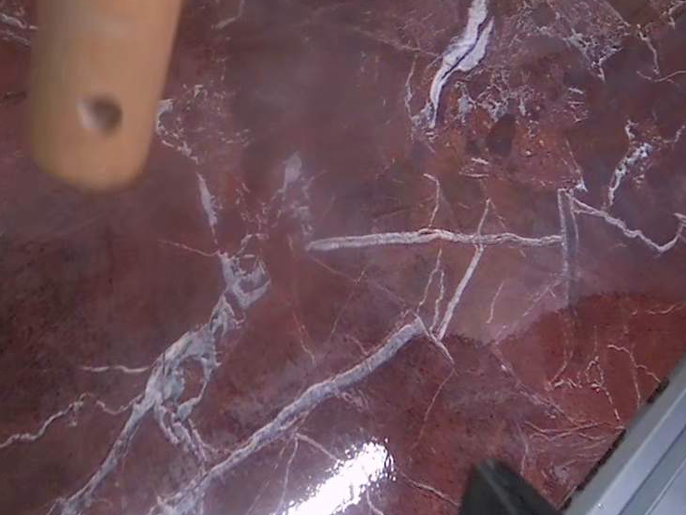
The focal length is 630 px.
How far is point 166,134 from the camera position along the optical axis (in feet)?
0.832

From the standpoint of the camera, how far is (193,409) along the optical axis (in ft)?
0.782

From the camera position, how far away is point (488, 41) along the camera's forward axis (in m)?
0.370

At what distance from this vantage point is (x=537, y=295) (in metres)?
0.341

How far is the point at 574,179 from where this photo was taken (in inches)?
14.80

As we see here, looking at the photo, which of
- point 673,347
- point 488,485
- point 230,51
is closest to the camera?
point 488,485

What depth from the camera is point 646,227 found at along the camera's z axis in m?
0.395

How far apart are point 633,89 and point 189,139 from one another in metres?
0.292

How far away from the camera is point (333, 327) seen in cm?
27.8

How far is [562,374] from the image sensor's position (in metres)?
0.337

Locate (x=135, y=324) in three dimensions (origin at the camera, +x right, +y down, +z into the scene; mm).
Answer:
(-78, 24, 232)

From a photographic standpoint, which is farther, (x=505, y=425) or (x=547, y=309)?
(x=547, y=309)

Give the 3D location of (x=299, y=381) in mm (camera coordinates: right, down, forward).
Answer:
(-20, 44, 264)

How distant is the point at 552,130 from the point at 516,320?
11.0cm

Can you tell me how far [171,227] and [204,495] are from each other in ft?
0.299

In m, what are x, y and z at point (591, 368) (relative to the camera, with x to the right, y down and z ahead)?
(0.111, 0.044, 0.347)

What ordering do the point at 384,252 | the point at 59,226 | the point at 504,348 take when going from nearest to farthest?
the point at 59,226 < the point at 384,252 < the point at 504,348

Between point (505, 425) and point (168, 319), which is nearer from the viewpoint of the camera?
point (168, 319)

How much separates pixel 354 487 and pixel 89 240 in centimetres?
13.5

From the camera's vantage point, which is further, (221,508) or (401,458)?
(401,458)

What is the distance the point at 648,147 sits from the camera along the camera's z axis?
0.414 metres

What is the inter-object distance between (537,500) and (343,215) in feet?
0.664

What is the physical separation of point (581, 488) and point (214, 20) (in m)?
0.252
